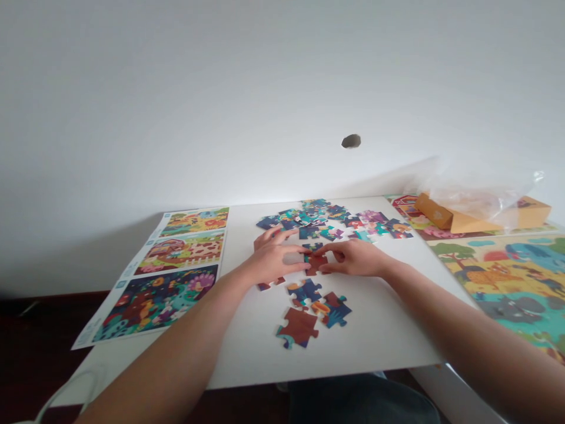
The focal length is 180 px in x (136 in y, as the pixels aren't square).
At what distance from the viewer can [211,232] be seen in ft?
1.544

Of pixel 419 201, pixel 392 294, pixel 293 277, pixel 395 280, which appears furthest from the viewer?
pixel 419 201

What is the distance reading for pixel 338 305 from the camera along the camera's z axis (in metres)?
0.274

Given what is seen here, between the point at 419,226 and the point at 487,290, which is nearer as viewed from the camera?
the point at 487,290

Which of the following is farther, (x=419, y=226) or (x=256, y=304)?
(x=419, y=226)

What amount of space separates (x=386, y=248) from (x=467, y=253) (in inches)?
6.00

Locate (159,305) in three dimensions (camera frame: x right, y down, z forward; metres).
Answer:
(-0.192, 0.198, 0.329)

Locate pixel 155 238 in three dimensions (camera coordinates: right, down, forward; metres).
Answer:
(-0.288, 0.080, 0.477)

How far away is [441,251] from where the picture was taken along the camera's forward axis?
32.1 centimetres

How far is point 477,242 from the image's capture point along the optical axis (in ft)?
1.067

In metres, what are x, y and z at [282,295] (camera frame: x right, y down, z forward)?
(0.003, 0.180, 0.305)

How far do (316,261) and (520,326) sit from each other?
30.3 cm

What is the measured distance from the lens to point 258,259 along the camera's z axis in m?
0.313

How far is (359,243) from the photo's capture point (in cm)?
29.6

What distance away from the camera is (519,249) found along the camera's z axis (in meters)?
0.294

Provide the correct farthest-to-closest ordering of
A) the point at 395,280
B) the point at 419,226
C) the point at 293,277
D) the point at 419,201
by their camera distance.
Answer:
the point at 419,201
the point at 419,226
the point at 293,277
the point at 395,280

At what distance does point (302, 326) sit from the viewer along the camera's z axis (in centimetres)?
26.2

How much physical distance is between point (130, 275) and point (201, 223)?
0.601 feet

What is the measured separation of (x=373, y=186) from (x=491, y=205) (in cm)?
28.6

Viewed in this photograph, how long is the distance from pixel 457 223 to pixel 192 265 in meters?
0.552

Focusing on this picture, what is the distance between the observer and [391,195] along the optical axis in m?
0.509

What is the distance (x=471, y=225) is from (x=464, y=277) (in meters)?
0.161

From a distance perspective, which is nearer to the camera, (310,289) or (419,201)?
(310,289)
